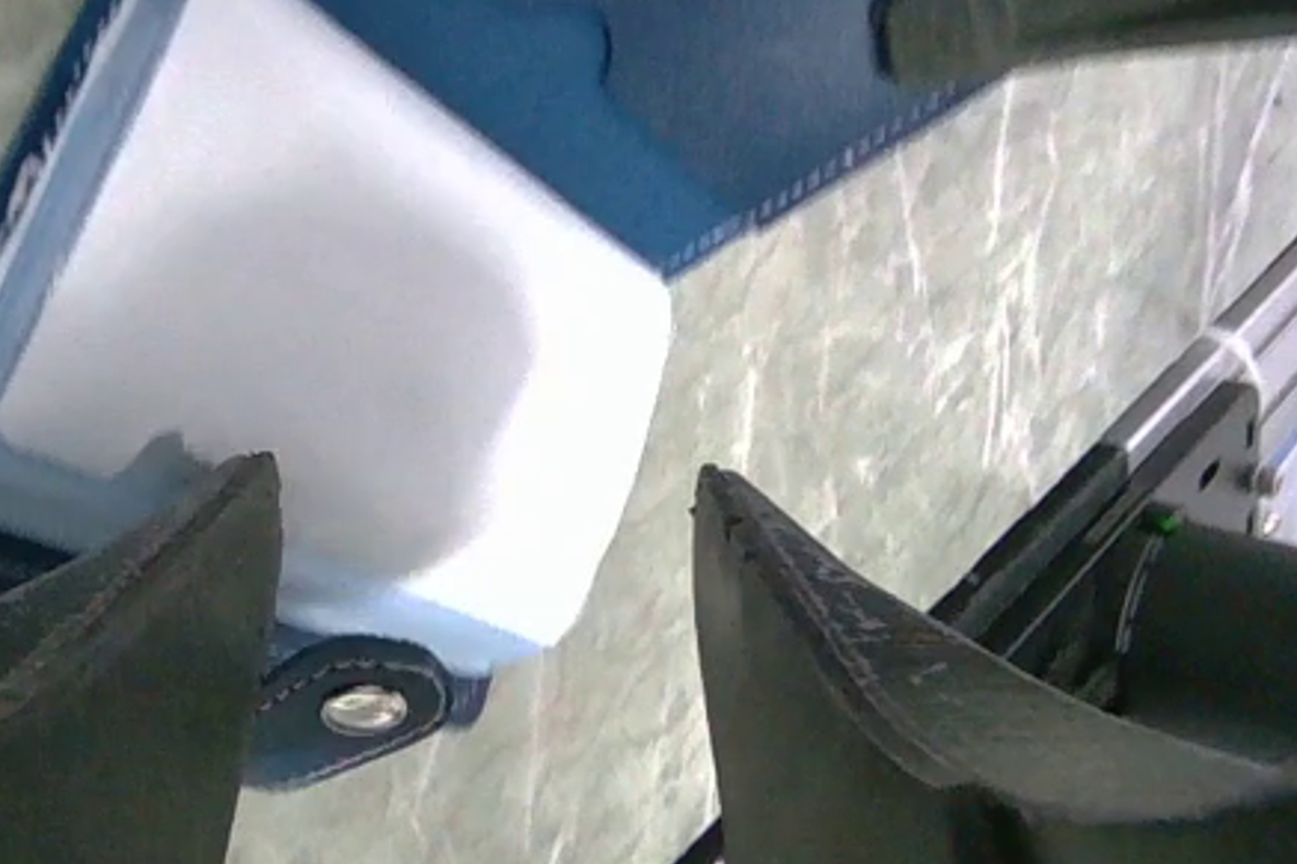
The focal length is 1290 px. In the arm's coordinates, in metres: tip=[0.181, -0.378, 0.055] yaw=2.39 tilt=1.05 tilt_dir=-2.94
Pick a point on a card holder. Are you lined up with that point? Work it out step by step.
Card holder: at (324, 301)
Going straight down, the gripper lands at: (374, 461)
Gap right in the picture ≈ -0.007 m
Gap up in the picture ≈ 0.021 m
Picture right, in the arm's axes = (cos(yaw), sin(yaw)) = (cos(2.39), sin(2.39)) = (-0.731, 0.683)
Picture up, in the arm's axes = (-sin(yaw), cos(yaw)) = (-0.683, -0.731)
Move = gap right × picture right + gap up × picture up = -0.007 × (-0.731, 0.683) + 0.021 × (-0.683, -0.731) = (-0.009, -0.020) m
Goal = tip + move = (0.181, -0.378) + (-0.009, -0.020) = (0.172, -0.398) m
Length of the move = √((-0.009)² + (-0.020)²) = 0.022 m
Lined up (within 0.02 m)? 0.022 ≥ 0.02, so no
